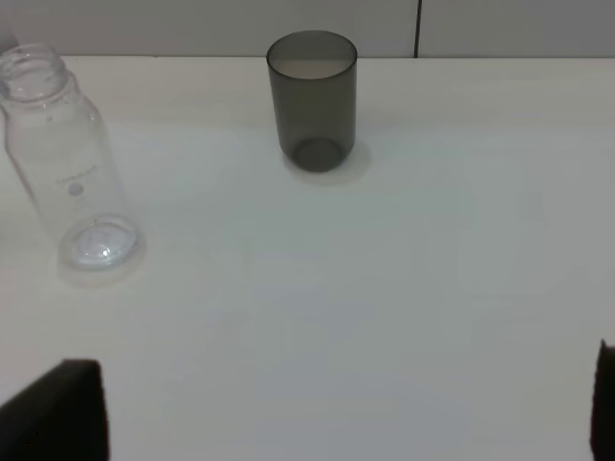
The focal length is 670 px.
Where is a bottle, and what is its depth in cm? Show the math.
Position in the image: (67, 173)
Edge pixels: (13, 48), (119, 278)
Apparent size = √((119 - 13)² + (278 - 48)²) = 253 px
Real size ≈ 17.3 cm
Depth = focal length × real size / apparent size = 670 × 17.3 / 253 = 45.8 cm
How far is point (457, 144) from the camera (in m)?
0.56
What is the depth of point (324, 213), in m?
0.51
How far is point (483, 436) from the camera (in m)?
0.38
